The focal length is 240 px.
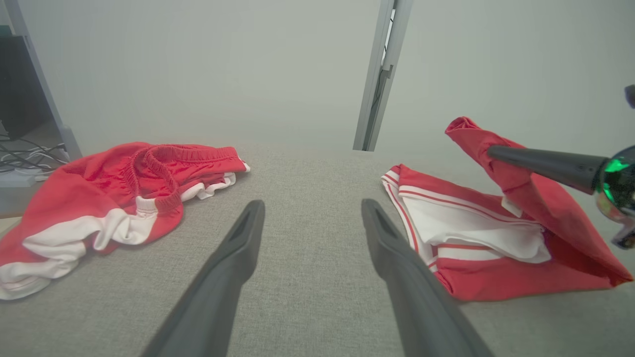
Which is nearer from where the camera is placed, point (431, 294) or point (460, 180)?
point (431, 294)

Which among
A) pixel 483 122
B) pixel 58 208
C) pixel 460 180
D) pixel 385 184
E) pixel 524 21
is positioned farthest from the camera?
pixel 483 122

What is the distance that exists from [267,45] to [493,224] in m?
0.645

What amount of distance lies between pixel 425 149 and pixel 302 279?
69.9 centimetres

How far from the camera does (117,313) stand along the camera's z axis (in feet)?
0.577

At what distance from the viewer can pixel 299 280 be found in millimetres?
211

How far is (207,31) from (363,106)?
1.517 ft

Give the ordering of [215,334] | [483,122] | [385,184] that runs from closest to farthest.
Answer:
[215,334]
[385,184]
[483,122]

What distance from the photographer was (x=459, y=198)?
29.3cm

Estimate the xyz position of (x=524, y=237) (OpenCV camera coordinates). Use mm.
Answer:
(199, 46, 230)

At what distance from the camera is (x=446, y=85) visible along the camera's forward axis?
0.674 m

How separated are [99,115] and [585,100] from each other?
1464mm

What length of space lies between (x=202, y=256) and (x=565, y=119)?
39.24 inches

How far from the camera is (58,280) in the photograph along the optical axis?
0.190 meters

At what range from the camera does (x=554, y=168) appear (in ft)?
0.582

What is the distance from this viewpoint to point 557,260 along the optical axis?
0.229 m

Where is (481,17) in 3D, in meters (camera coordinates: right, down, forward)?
(0.404, -0.429, 0.583)

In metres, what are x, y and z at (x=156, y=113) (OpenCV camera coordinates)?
(-0.500, -0.235, 0.737)

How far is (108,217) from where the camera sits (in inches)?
8.58

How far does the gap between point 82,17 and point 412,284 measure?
972 millimetres

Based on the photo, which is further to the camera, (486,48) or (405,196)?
(486,48)

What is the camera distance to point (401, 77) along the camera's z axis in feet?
2.206
